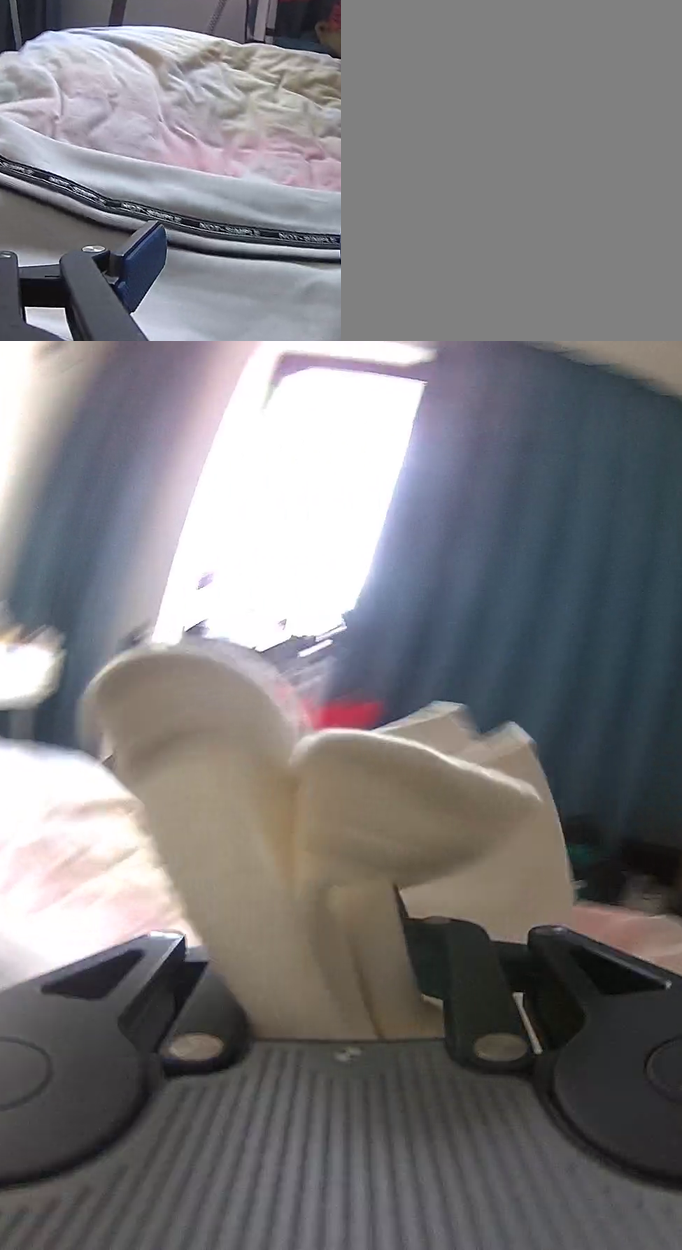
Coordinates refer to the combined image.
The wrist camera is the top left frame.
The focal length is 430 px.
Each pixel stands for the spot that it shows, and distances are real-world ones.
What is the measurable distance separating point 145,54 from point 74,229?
16.51 inches

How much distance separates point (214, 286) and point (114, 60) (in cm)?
40.9

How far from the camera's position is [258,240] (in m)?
0.30

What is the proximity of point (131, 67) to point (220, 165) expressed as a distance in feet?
0.75

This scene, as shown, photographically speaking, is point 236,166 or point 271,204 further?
point 236,166

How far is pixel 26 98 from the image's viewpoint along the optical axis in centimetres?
51.2

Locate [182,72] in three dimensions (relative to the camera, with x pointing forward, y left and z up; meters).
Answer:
(0.589, -0.014, 0.136)

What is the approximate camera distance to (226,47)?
674mm

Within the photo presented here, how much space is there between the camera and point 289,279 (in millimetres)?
278

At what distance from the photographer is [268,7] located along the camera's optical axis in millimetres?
1169

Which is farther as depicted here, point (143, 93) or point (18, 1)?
point (18, 1)

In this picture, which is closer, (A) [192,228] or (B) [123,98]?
(A) [192,228]

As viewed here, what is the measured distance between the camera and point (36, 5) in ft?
6.36

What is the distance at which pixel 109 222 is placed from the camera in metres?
0.28

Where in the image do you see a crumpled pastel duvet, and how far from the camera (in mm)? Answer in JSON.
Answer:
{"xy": [279, 108], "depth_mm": 541}

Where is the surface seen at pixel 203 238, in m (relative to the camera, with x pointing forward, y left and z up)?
(0.297, -0.022, -0.048)

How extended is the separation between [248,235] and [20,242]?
0.16 meters

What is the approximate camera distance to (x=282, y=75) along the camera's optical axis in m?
0.63
